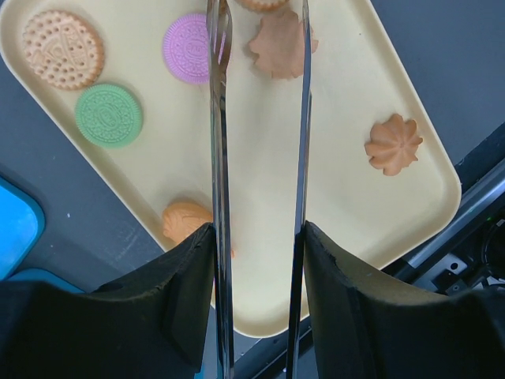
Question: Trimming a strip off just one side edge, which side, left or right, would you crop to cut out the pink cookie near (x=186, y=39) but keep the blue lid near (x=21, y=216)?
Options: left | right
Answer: right

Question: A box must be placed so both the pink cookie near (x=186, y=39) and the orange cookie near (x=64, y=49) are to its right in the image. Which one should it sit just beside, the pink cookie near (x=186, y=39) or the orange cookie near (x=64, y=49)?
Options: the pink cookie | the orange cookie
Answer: the orange cookie

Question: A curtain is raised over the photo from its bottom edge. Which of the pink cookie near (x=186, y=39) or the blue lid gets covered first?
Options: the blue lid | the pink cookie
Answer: the blue lid

